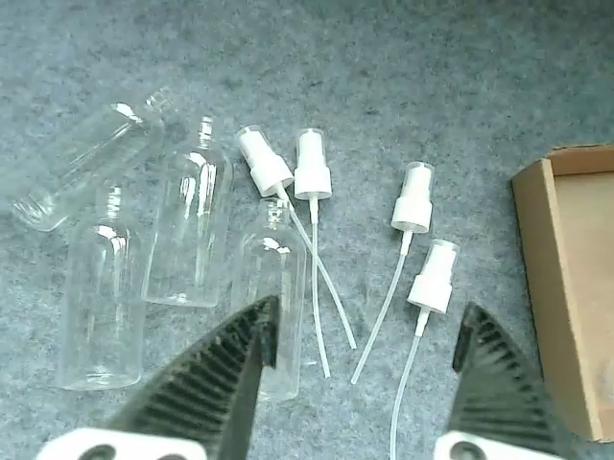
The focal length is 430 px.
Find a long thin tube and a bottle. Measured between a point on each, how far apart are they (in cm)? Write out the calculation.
Long thin tube: pixel (408, 234), depth ≈ 26.1 cm
Bottle: pixel (184, 270), depth ≈ 26.7 cm
Difference in the image plane ≈ 13.8 cm
Depth difference = 26.7 - 26.1 = 0.6 cm
Distance = sqrt(difference in the image plane^2 + depth difference^2) = sqrt(13.8^2 + 0.6^2) = 13.8 cm
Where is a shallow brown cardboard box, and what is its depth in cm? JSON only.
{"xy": [563, 289], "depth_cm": 22.9}
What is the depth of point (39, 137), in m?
0.278
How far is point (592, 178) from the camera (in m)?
0.279
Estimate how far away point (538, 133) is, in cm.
28.5
